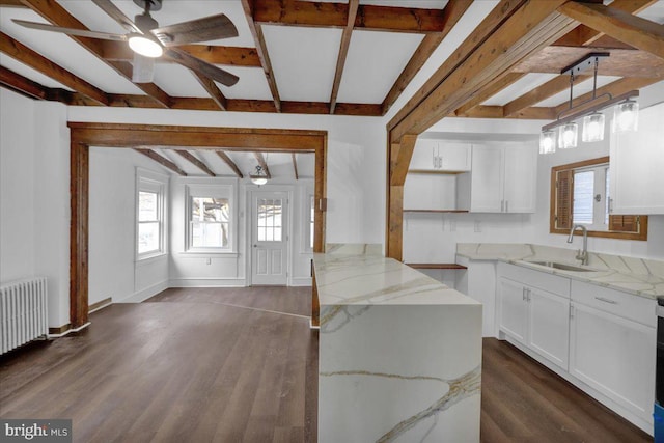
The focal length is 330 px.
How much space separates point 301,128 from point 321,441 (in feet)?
9.99

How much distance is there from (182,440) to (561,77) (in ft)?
12.6

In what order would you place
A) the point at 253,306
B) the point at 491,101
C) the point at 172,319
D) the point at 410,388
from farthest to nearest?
1. the point at 253,306
2. the point at 172,319
3. the point at 491,101
4. the point at 410,388

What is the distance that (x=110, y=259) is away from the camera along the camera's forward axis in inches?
194

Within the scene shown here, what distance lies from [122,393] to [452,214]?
3659 mm

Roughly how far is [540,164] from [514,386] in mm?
2579

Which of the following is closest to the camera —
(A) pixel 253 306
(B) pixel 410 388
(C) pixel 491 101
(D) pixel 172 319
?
(B) pixel 410 388

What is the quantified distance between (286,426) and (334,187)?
237 cm

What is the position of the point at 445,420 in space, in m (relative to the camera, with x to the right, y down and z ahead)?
(0.52, 0.91, 1.50)

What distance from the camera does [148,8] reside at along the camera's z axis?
1.87m

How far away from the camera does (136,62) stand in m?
2.09

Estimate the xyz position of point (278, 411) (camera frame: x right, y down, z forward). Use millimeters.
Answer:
(-369, 1310, 2262)

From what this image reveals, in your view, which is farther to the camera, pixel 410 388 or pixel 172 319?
pixel 172 319

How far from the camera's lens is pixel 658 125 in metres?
2.29

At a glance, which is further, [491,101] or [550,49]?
[491,101]

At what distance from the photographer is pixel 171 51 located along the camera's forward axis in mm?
1937

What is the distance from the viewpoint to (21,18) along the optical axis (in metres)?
2.19

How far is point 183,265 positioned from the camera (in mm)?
6914

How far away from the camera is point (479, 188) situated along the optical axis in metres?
3.74

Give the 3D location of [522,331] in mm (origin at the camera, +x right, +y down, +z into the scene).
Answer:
(1872, 1081, 3223)

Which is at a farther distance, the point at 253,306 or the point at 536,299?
the point at 253,306

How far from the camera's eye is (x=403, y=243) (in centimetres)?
391

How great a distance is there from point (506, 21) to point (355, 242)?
260 centimetres
